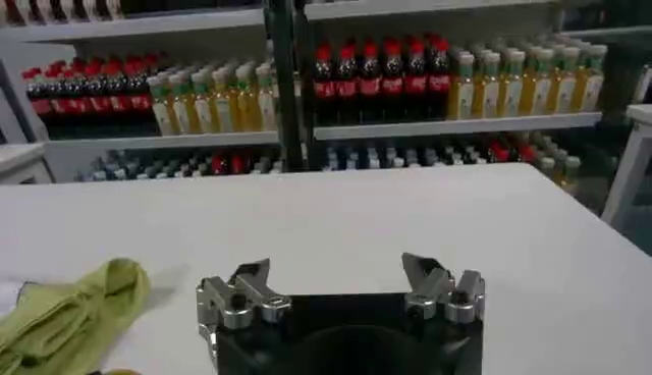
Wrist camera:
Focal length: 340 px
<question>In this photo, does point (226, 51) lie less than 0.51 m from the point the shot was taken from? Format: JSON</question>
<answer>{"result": false}</answer>
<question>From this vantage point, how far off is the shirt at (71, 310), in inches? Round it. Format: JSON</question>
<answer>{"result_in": 13}</answer>
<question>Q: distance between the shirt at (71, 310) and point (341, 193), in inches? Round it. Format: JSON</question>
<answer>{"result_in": 15}</answer>
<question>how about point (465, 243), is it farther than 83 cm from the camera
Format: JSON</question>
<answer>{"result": false}</answer>
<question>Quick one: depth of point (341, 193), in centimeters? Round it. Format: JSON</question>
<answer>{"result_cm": 55}</answer>
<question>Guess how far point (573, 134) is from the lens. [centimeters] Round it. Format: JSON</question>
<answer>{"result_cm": 117}</answer>
